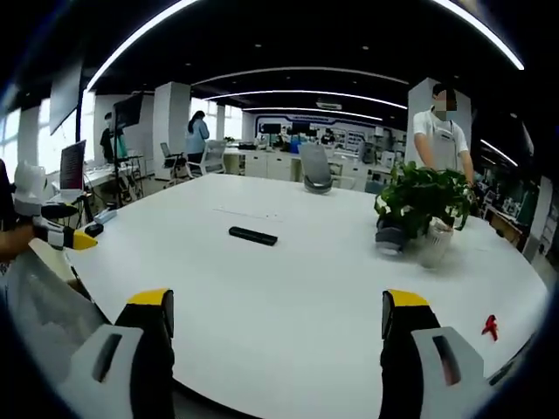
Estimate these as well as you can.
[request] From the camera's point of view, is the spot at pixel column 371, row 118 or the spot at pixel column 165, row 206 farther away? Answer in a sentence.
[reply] That would be the spot at pixel column 371, row 118.
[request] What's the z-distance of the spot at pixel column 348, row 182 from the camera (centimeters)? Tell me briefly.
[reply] Around 234 cm.
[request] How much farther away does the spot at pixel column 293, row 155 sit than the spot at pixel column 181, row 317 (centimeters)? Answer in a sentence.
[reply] The spot at pixel column 293, row 155 sits 246 cm further back.
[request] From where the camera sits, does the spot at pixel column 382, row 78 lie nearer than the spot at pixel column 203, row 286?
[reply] No.
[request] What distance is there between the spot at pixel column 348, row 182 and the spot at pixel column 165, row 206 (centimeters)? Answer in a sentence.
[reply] They're about 221 cm apart.
